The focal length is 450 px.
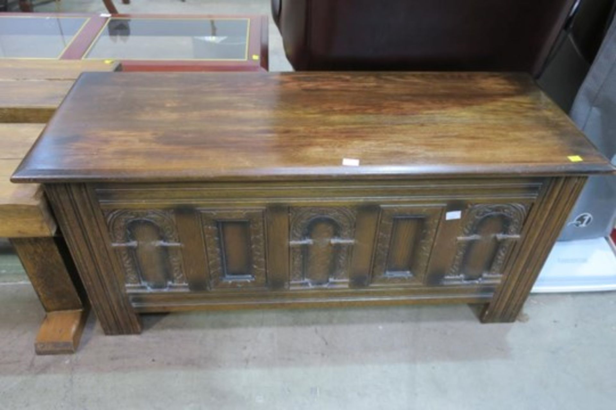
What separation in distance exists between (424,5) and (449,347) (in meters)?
0.94

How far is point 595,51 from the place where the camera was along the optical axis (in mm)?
1313

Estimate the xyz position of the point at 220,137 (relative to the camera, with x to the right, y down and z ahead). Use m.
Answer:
(-0.20, -0.15, 1.03)

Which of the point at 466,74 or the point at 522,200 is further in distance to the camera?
the point at 466,74

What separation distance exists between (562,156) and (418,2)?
0.52 metres

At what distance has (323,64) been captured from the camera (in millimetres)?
1328

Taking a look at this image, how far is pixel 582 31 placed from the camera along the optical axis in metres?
1.33

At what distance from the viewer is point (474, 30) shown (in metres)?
1.23

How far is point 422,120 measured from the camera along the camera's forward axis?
111 centimetres

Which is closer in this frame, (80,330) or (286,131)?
(286,131)

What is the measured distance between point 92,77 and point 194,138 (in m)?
0.46

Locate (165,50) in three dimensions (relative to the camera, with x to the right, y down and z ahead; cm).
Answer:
(-59, -64, 186)

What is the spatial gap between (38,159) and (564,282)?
4.98 feet

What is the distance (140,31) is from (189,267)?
1.38 metres

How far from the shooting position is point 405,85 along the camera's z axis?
1254mm

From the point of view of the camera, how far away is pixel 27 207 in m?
0.98

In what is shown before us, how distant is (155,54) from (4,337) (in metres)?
1.15

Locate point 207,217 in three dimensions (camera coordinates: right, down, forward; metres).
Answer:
(-0.23, 0.03, 1.05)

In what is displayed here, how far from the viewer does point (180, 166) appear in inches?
36.9

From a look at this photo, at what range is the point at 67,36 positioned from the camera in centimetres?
193
